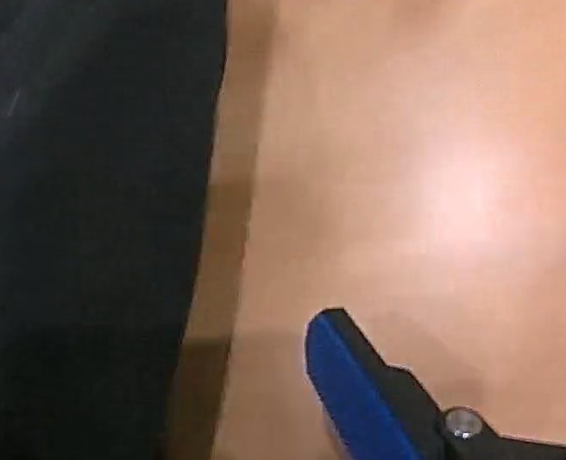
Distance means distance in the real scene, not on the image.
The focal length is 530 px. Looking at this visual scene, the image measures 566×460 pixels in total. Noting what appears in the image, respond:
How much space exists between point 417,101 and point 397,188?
35mm

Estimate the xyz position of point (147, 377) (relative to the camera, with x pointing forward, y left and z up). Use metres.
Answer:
(0.151, 0.038, -0.044)

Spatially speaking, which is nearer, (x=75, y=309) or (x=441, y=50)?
(x=75, y=309)

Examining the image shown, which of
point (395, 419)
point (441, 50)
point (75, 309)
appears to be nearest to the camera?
point (395, 419)

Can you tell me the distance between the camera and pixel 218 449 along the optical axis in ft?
0.521

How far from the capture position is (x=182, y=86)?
0.586ft

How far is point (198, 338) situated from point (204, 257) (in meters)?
0.030

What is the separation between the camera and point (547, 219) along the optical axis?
0.154m

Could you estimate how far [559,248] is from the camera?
15.0 cm

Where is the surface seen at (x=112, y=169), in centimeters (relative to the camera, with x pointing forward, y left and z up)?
(16.2, 5.4, 1.9)

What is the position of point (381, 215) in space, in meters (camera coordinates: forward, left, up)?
(0.176, -0.033, 0.004)

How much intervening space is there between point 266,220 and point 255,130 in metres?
0.039

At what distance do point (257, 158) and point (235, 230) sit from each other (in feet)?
0.097

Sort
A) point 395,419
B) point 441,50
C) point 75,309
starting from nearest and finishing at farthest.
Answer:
point 395,419 → point 75,309 → point 441,50

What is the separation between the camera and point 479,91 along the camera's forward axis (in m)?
0.180

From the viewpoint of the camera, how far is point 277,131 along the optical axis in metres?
0.202

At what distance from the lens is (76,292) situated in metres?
0.148

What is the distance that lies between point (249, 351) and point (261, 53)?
0.124 meters

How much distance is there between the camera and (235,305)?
7.01 inches

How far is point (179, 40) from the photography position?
18.2 centimetres

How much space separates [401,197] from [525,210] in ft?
0.140

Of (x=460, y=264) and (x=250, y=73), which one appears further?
(x=250, y=73)
